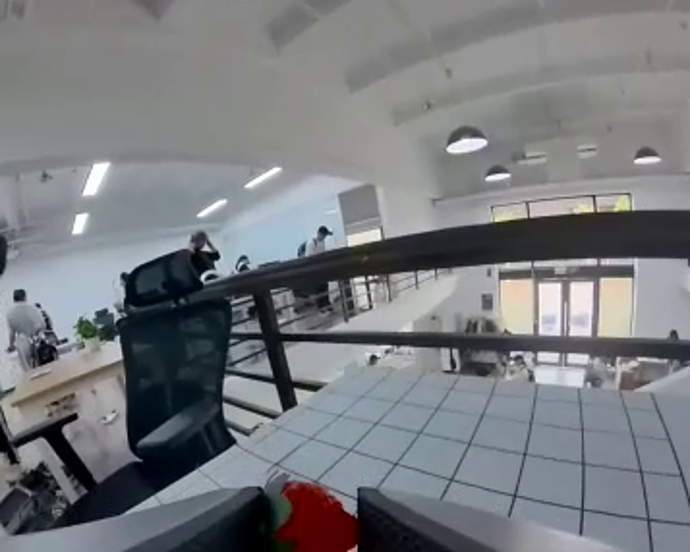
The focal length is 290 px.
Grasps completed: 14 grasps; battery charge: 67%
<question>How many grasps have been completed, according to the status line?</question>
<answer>14 grasps</answer>
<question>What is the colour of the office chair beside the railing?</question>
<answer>The office chair is black.</answer>
<question>From where the camera stands, is the point at 196,139 or the spot at 310,531 closer? Reply in plain English.</question>
<answer>Should be the spot at 310,531.</answer>
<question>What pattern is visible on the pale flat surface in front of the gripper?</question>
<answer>A grid of dark lines</answer>
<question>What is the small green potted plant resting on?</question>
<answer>The green potted plant is on the wooden-topped desk.</answer>
